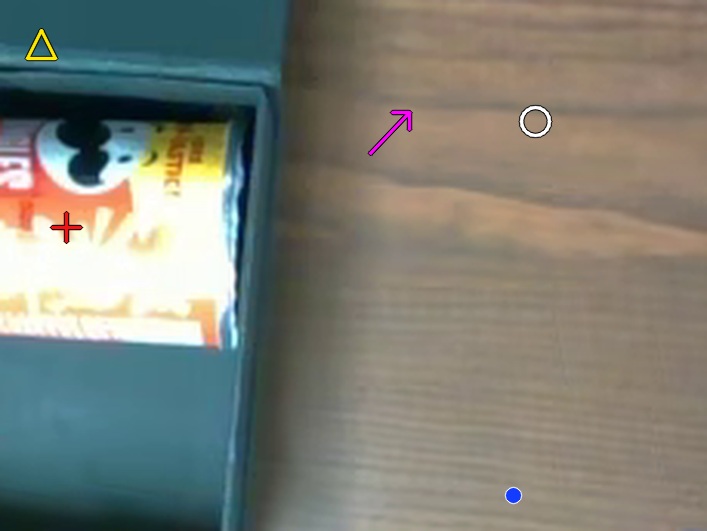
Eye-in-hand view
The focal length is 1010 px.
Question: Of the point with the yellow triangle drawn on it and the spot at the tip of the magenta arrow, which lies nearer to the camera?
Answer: the point with the yellow triangle drawn on it

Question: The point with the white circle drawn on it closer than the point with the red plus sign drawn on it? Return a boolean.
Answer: false

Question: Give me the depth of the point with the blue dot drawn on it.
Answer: 35.3 centimetres

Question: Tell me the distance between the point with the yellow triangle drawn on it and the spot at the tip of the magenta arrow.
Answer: 13.3 centimetres

